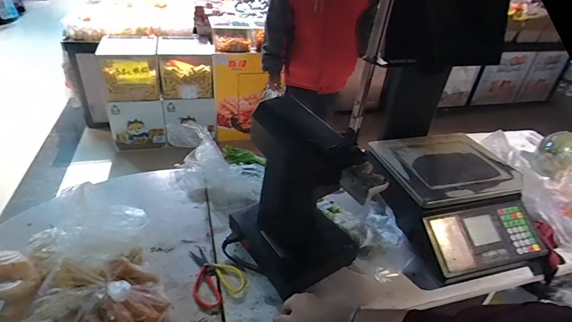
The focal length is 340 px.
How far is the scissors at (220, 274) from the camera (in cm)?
81.7
